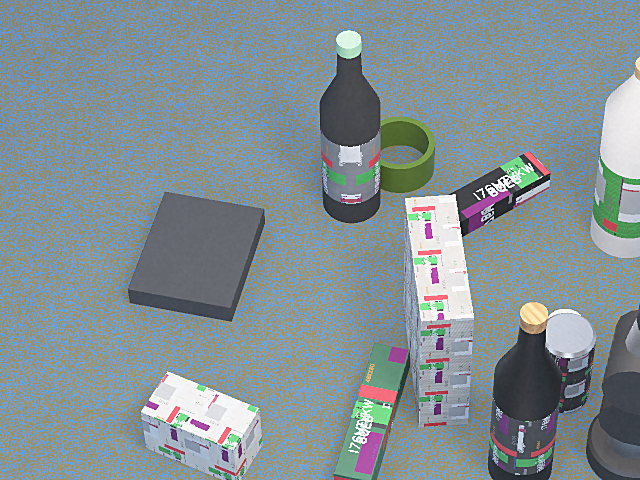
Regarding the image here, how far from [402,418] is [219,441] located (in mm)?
242

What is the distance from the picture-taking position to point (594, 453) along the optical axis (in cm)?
242.3

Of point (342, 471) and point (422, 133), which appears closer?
point (342, 471)

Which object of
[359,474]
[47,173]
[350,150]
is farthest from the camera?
[47,173]

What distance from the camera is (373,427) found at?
244.7 cm

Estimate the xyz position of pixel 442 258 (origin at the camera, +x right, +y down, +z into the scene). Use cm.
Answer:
(14.1, 2.1, 237.8)

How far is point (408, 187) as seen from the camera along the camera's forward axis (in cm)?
271.8

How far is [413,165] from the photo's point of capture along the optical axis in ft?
8.83

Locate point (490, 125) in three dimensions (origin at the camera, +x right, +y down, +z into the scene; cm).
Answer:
(23.0, -15.5, 279.6)

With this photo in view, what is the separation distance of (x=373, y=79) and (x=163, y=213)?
380mm

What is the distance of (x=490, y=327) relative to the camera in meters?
2.58

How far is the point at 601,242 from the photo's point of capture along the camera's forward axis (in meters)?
2.65

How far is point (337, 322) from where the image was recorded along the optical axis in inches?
102.11

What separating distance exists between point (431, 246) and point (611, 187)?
294mm

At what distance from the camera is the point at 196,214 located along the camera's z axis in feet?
8.76

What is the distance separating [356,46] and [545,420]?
1.661 ft

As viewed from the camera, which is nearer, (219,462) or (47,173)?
(219,462)

